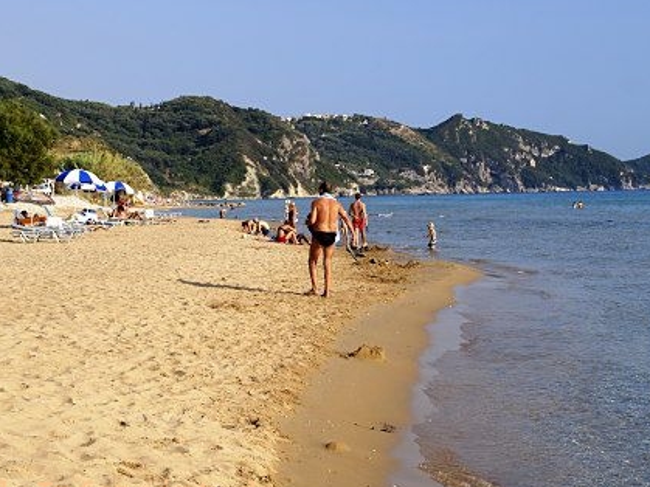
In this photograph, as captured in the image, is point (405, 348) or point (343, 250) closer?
point (405, 348)

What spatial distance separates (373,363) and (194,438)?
13.7 ft

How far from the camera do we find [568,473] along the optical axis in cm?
616

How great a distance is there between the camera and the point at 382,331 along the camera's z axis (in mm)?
11962

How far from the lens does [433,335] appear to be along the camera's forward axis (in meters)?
12.1

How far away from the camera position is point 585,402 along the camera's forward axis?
8.26 m

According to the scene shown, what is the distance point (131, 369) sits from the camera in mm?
7640

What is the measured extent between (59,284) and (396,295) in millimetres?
6620

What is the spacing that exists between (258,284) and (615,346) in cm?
698

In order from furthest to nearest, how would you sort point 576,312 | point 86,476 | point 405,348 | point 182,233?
1. point 182,233
2. point 576,312
3. point 405,348
4. point 86,476

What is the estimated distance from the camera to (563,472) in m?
6.19

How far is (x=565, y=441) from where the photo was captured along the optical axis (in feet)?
22.8

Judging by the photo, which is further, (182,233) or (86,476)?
(182,233)

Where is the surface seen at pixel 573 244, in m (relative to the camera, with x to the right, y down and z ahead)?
(10.76, 0.03, 33.97)

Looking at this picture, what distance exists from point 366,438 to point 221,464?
1.87 meters

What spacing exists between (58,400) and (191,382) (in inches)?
58.1

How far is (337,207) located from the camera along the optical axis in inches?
522

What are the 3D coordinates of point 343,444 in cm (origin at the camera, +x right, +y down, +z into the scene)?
(15, 165, 637)

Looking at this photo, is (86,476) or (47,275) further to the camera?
(47,275)

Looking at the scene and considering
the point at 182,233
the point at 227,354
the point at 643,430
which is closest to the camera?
the point at 643,430

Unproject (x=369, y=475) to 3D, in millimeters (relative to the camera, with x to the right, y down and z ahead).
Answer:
(335, 1740, 5848)

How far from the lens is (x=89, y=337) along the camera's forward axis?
899 centimetres

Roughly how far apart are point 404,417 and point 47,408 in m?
3.37
